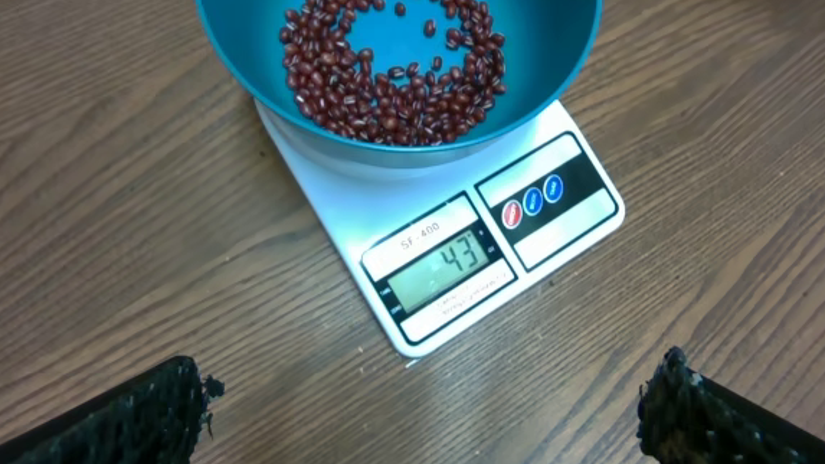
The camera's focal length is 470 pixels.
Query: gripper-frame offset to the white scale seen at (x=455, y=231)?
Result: right: 12 mm / down: 43 mm / forward: 150 mm
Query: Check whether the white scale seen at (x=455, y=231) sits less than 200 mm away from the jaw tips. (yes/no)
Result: yes
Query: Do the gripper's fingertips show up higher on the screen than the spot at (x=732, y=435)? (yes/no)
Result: yes
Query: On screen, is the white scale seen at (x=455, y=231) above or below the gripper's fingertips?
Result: above
